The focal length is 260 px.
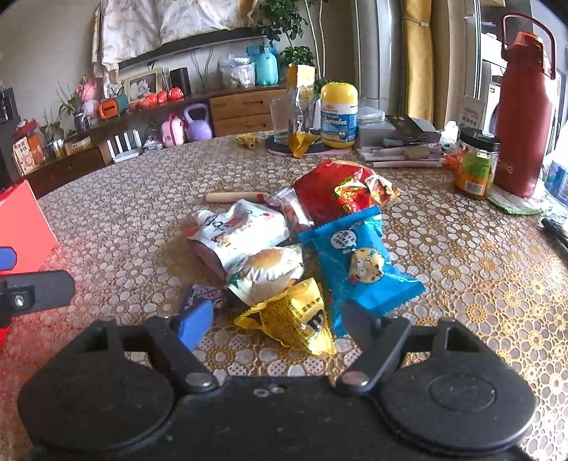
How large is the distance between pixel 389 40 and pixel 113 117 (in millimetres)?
1808

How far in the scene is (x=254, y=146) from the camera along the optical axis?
465 millimetres

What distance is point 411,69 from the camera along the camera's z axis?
3.504ft

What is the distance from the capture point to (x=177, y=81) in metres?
1.449

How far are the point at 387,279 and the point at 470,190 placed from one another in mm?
239

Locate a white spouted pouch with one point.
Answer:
(241,231)

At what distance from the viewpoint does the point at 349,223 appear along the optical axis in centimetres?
19.9

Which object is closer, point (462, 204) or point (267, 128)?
point (462, 204)

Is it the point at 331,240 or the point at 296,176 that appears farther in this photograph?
the point at 296,176

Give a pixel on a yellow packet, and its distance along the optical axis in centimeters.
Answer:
(294,319), 14.5 centimeters

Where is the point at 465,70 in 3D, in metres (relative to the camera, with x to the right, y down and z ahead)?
(0.972, -0.891, 0.900)

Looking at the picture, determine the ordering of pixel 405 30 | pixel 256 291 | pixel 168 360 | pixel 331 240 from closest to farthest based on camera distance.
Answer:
pixel 168 360 → pixel 256 291 → pixel 331 240 → pixel 405 30

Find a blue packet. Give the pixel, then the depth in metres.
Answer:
(359, 262), 0.169 metres

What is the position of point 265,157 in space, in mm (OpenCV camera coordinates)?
(-23, -136, 417)

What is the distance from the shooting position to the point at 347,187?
220 mm

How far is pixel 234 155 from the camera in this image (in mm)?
440

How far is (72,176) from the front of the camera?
4.994 ft

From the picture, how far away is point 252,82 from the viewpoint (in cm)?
135.7

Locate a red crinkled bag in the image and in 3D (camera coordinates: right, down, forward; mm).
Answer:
[340,192], at (52, -42, 217)

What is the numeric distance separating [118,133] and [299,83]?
1.743 metres

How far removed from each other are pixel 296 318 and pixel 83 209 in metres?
0.414

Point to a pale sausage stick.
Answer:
(235,196)
